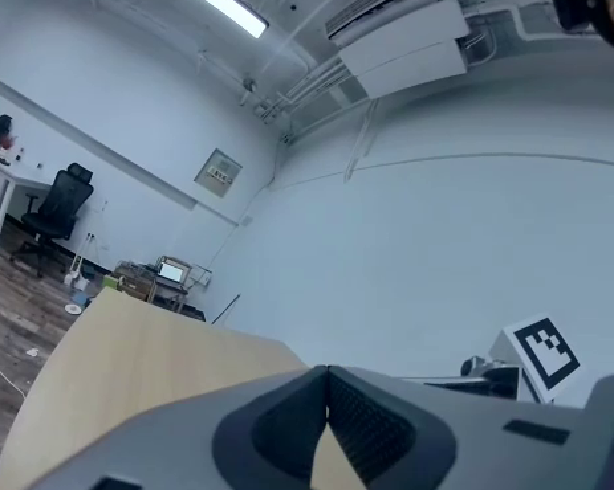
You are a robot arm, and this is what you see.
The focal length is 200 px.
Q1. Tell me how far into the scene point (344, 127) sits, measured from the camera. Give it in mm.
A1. 2118 mm

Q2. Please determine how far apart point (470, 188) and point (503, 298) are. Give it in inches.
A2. 21.6 in

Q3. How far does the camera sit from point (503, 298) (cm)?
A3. 49.8 cm

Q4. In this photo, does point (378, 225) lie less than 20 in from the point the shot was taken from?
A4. no

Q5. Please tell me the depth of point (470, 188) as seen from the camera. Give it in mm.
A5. 781 mm

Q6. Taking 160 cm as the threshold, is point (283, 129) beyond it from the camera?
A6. yes

